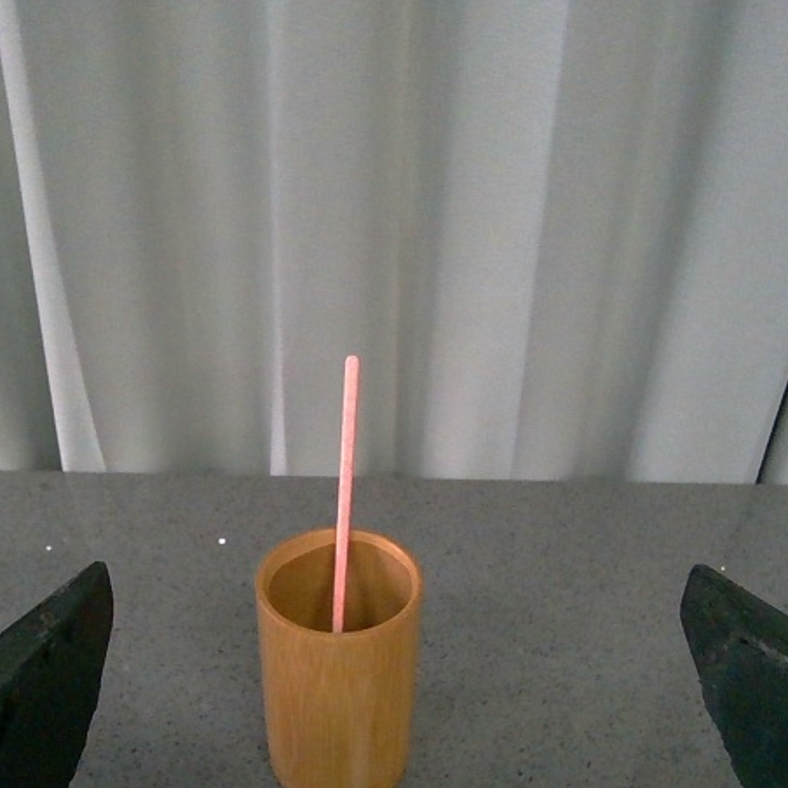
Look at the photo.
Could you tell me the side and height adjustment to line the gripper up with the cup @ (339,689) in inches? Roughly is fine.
0 inches to the left, 8 inches down
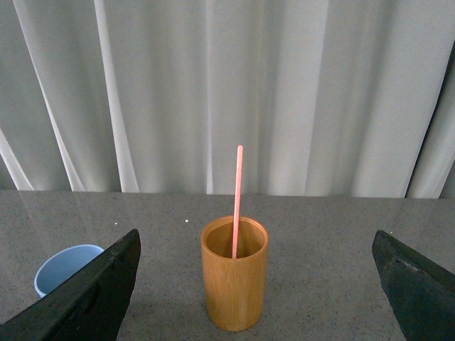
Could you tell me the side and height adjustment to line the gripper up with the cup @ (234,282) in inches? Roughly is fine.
0 inches to the left, 8 inches down
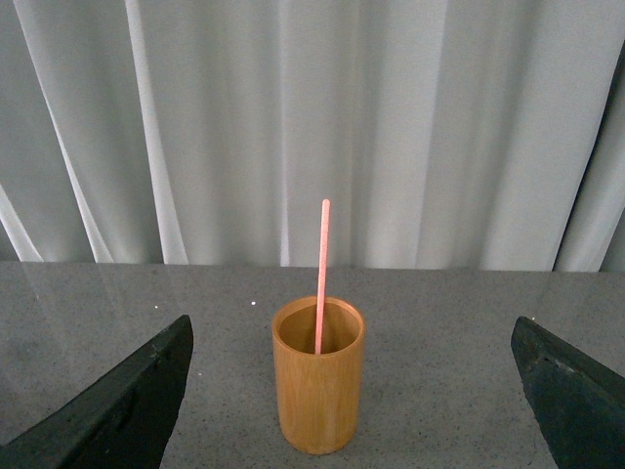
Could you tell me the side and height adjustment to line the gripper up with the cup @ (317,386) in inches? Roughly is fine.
0 inches to the left, 8 inches down
